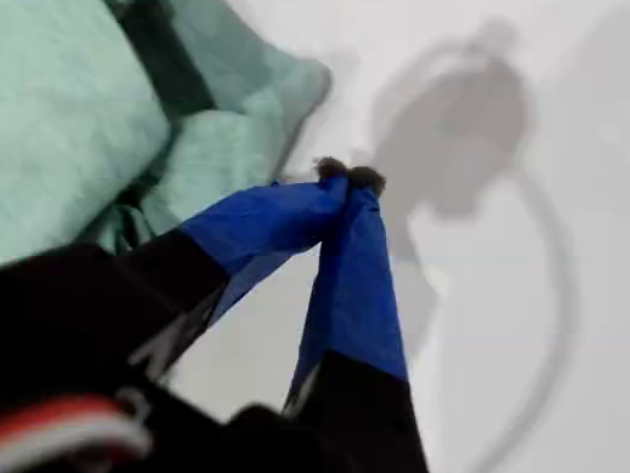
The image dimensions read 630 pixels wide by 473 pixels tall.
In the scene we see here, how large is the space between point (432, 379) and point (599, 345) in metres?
0.066

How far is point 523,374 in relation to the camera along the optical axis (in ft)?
0.777

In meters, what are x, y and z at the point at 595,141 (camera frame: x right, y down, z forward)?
(0.111, -0.038, 0.232)

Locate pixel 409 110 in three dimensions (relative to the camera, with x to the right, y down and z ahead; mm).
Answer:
(40, -53, 247)

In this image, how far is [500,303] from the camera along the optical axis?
0.783 ft

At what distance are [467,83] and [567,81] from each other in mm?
39

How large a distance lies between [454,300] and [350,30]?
0.400 feet

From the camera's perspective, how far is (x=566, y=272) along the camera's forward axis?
0.234 m

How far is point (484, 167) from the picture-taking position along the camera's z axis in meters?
0.240

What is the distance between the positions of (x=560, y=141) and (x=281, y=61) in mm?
119

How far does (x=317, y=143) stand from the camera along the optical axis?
9.93 inches

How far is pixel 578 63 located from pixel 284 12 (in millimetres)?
124

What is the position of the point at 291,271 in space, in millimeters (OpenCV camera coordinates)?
(-10, 15, 257)

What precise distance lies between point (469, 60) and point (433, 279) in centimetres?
9.2

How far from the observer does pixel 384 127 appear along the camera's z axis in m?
0.248

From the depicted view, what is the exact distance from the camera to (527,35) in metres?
0.239

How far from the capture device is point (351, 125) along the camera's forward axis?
250 mm

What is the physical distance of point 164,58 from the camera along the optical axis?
0.260 meters
